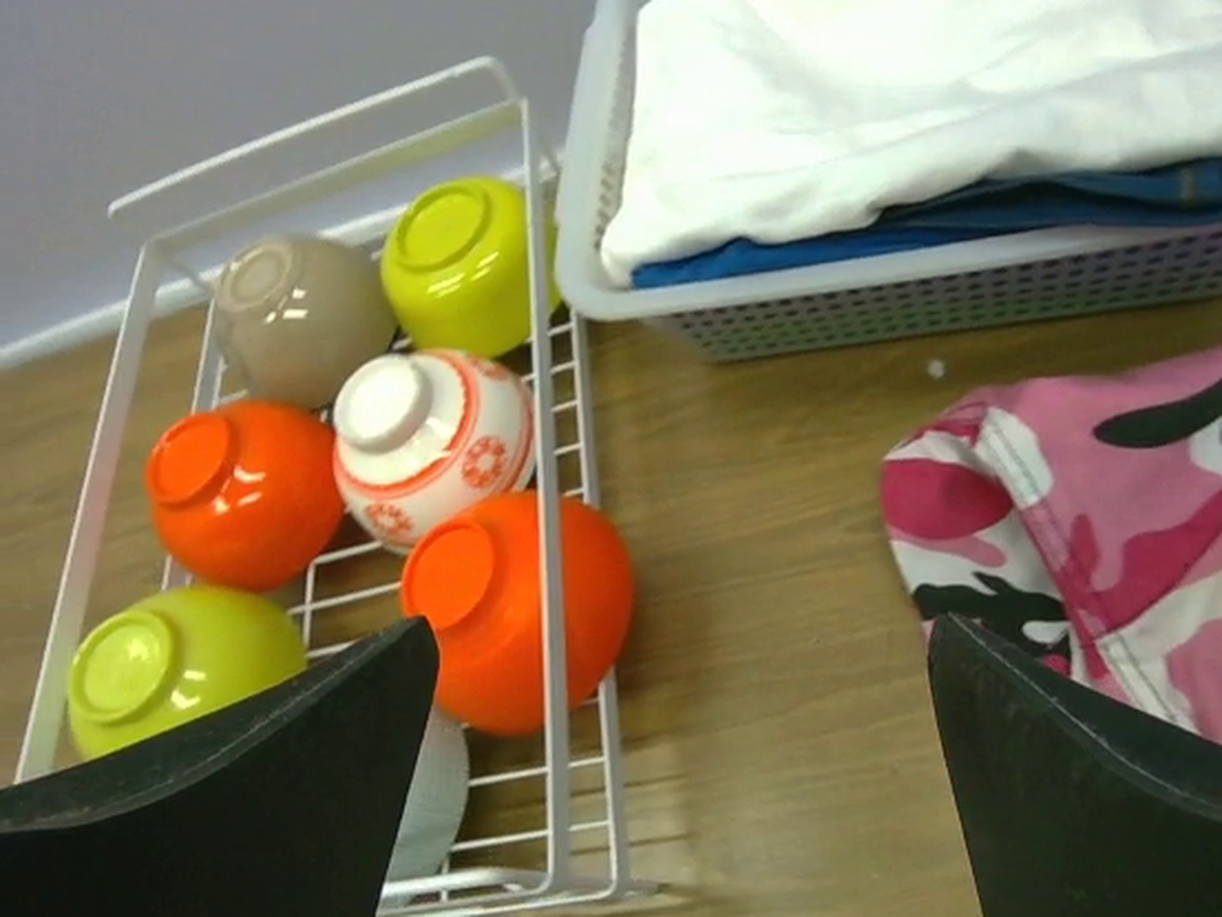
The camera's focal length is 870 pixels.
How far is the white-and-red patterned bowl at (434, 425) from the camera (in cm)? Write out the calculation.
Physical span ≈ 10.2 cm
Edges: (339, 483), (521, 382)
Span in the image = √((521 − 339)² + (483 − 382)²) = 208 px
Depth = focal length × physical span / span in the image = 870 × 10.2 / 208 = 42.7 cm
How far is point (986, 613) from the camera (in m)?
0.375
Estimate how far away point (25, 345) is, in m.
0.723
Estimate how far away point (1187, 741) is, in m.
0.090
